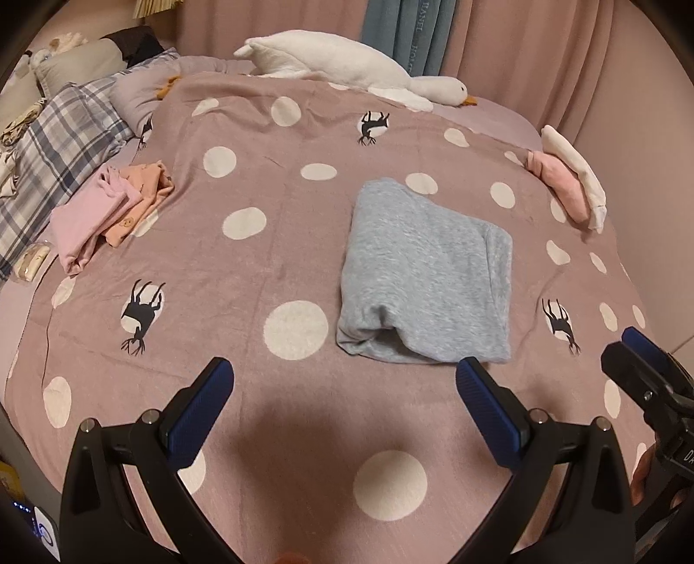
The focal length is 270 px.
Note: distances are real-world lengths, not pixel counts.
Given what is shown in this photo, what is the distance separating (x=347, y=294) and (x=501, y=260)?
19.5 cm

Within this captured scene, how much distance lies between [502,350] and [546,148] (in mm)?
616

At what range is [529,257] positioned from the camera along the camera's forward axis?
1.327 feet

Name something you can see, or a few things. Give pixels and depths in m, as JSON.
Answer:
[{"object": "folded grey garment", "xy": [423, 278], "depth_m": 0.279}, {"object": "bed", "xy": [268, 270], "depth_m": 0.318}]

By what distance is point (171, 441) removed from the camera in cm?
5.5

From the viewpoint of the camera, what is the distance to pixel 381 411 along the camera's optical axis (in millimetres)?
230

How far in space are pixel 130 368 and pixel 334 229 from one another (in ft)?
1.068

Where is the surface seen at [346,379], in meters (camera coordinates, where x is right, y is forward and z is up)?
(-0.001, 0.247, -0.093)

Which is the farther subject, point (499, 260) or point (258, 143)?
point (258, 143)

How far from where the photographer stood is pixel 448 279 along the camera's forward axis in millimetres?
293

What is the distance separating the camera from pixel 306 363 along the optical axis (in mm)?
251

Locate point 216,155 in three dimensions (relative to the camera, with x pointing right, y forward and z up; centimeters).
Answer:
(-25.3, 42.7, 24.8)

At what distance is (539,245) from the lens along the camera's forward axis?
1.419ft

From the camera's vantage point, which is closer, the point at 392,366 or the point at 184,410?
the point at 184,410

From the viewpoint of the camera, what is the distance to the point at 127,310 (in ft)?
0.819

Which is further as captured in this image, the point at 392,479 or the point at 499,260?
the point at 499,260

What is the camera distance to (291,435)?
20.6cm

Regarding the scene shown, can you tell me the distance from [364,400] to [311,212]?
280 millimetres
